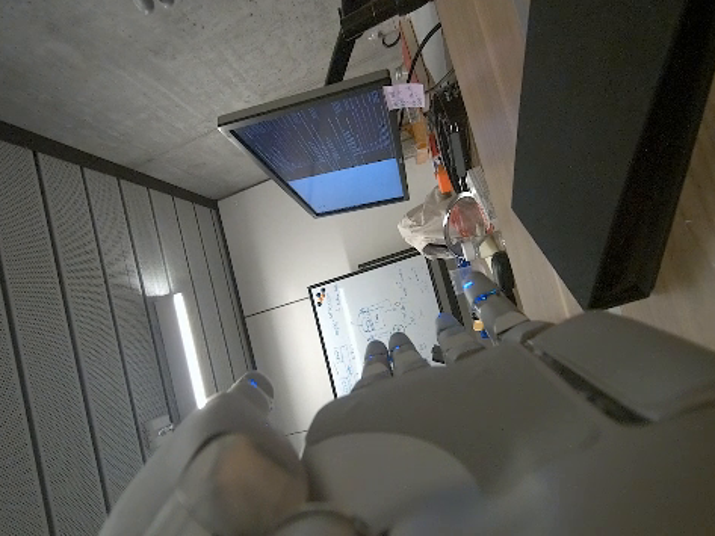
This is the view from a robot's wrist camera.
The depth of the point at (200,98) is 1.46 m.
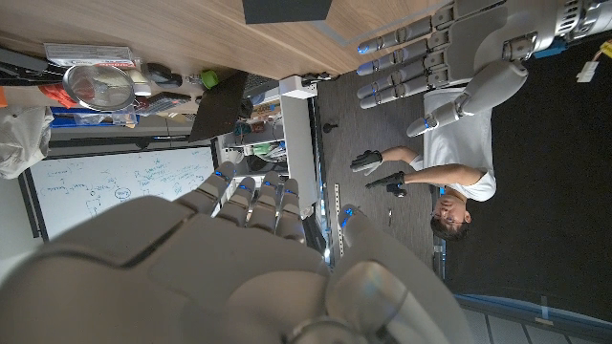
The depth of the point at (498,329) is 1.39 m.
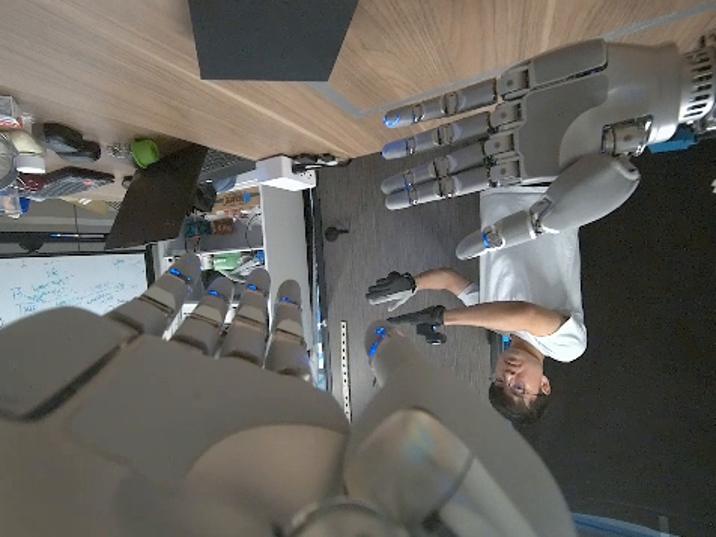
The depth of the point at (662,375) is 1.46 m.
